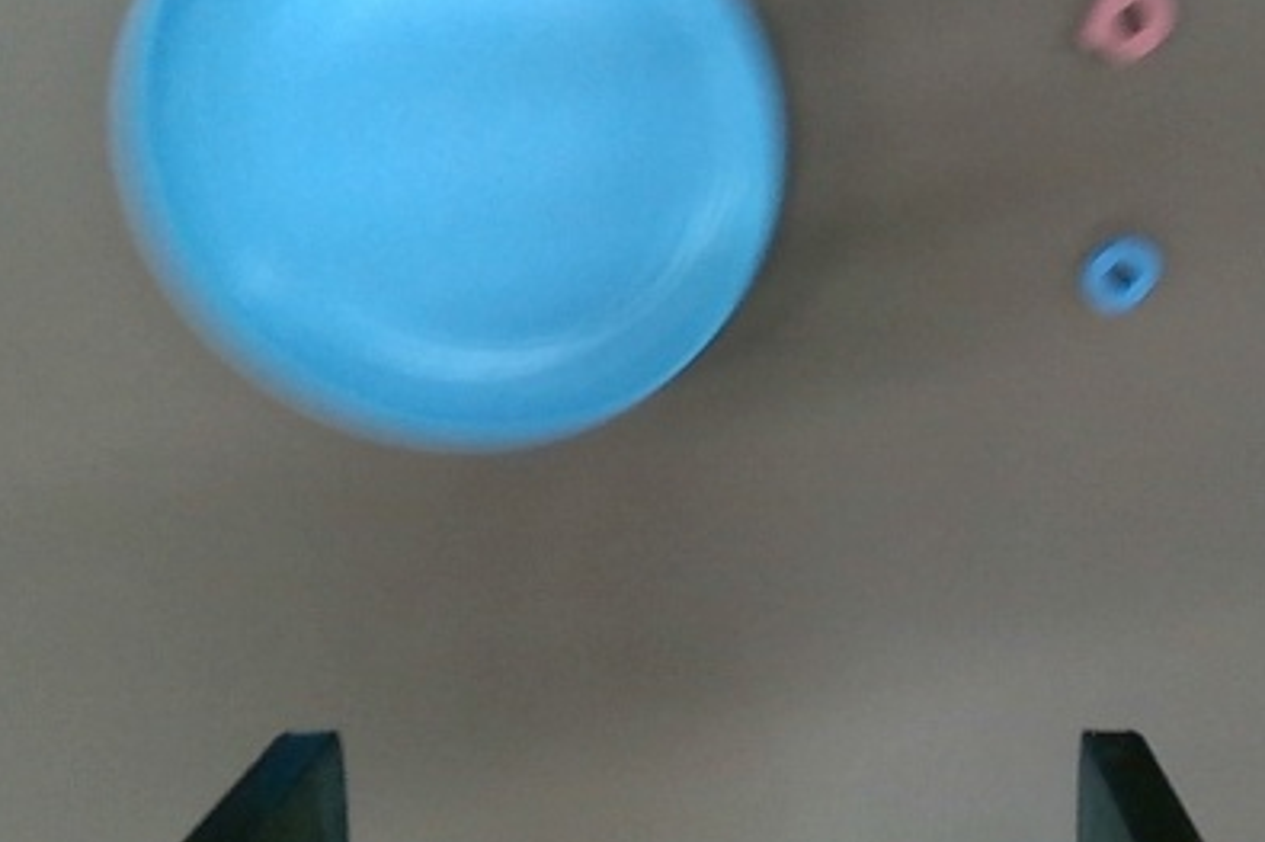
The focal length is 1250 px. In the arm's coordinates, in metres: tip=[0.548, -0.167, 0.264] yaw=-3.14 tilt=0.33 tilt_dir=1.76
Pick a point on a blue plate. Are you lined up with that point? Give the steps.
Blue plate: at (453, 116)
Spot straight below the gripper: (706, 162)
Error right in the picture ≈ -0.080 m
Error up in the picture ≈ 0.017 m
Picture right, in the arm's axes = (cos(yaw), sin(yaw)) = (cos(-3.14), sin(-3.14)) = (-1.000, -0.002)
Picture up, in the arm's axes = (-sin(yaw), cos(yaw)) = (0.002, -1.000)
Move = error right · picture right + error up · picture up = -0.080 · (-1.000, -0.002) + 0.017 · (0.002, -1.000) = (0.080, -0.017) m
Goal = tip + move = (0.548, -0.167) + (0.080, -0.017) = (0.628, -0.184) m
Length of the move = √(0.080² + (-0.017)²) = 0.082 m
Lined up (within 0.02 m)? 0.082 ≥ 0.02, so no
